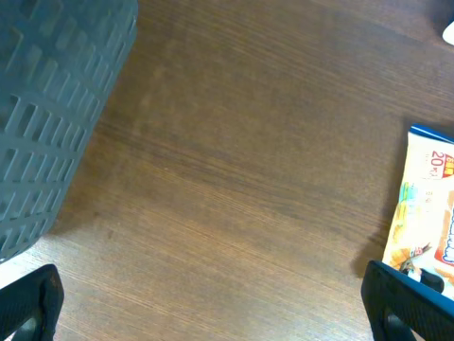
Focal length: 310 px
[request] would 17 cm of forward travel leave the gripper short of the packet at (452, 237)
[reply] Yes
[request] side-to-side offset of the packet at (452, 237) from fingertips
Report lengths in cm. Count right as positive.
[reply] +28.0
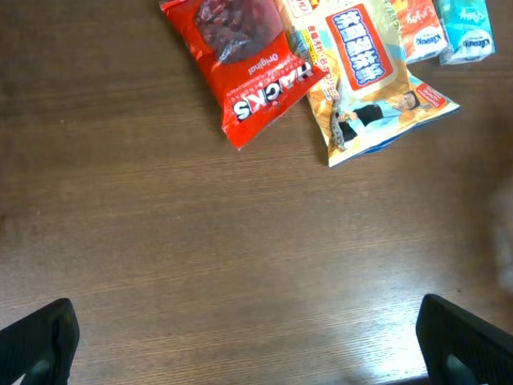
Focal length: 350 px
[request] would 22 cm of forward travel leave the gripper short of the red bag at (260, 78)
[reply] Yes
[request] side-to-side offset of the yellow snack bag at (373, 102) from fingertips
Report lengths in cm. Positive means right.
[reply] +12.4
